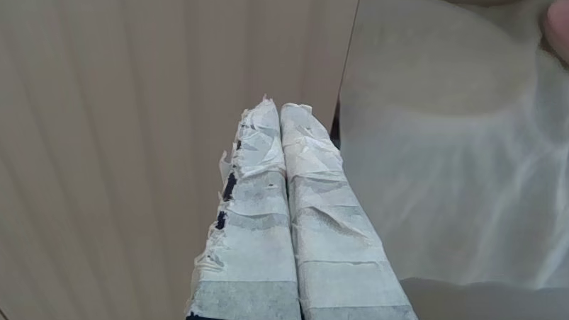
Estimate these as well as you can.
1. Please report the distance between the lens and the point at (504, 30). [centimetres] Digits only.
60
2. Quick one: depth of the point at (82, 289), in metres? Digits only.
0.57
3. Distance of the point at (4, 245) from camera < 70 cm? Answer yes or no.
yes
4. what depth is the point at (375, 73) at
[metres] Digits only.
0.51
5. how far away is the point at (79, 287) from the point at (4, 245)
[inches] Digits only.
5
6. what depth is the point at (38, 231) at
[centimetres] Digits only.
48
